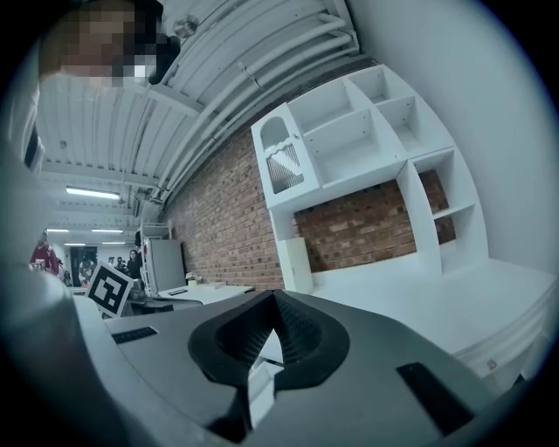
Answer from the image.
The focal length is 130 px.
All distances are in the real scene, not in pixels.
[INFO] range the spot at pixel (334, 223) to the spot at pixel (293, 110): 2.6 feet
[INFO] dist the spot at pixel (234, 254) to the spot at pixel (196, 154): 4.8 feet
[INFO] the spot at pixel (293, 110) range from camera: 2.3 feet
[INFO] depth at the spot at pixel (232, 175): 4.3 feet
[INFO] range to the spot at pixel (234, 254): 4.1 feet
[INFO] the spot at pixel (196, 154) observed depth: 5.0 feet
